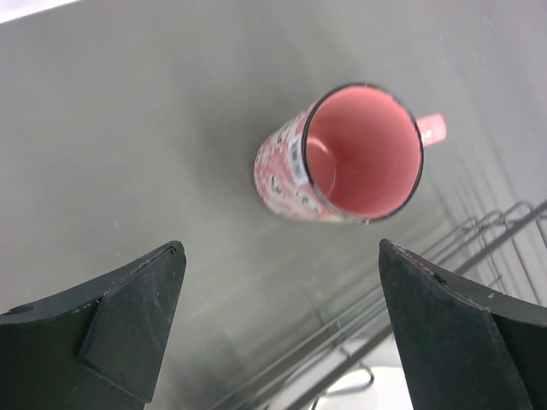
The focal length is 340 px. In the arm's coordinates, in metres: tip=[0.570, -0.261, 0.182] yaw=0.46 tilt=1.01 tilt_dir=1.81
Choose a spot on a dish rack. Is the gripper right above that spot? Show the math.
Dish rack: pixel (467, 249)
Going straight down, the gripper lands at: (227, 244)
Offset right in the image ≈ 0.276 m
Offset up in the image ≈ -0.009 m
Image right, in the arm's axes = (cos(yaw), sin(yaw)) = (cos(0.46), sin(0.46)) = (0.896, 0.444)
Image up, in the arm's axes = (-sin(yaw), cos(yaw)) = (-0.444, 0.896)
Move = offset right × image right + offset up × image up = 0.276 × (0.896, 0.444) + (-0.009) × (-0.444, 0.896) = (0.251, 0.114) m
Goal = tip + move = (0.570, -0.261) + (0.251, 0.114) = (0.821, -0.147) m
Distance to move = √(0.251² + 0.114²) = 0.276 m
Lined up (within 0.02 m)? 0.276 ≥ 0.02, so no
